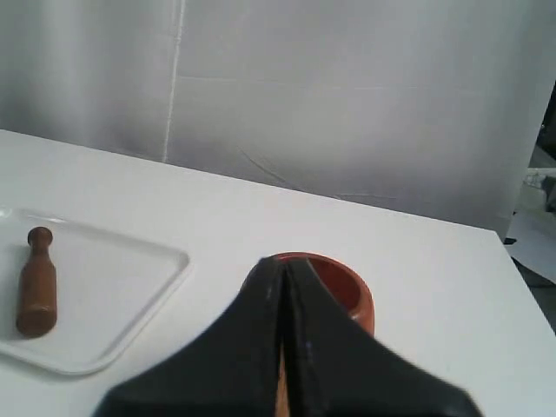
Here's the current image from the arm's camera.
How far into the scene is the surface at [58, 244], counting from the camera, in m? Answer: It's about 0.486 m away.
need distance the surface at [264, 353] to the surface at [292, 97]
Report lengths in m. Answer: About 0.717 m.
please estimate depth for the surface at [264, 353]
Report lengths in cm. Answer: Roughly 6.9 cm.
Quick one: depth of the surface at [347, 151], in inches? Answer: It's 30.8 in away.
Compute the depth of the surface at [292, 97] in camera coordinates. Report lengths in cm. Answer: I'd say 75.9 cm.
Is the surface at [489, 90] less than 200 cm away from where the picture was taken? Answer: yes
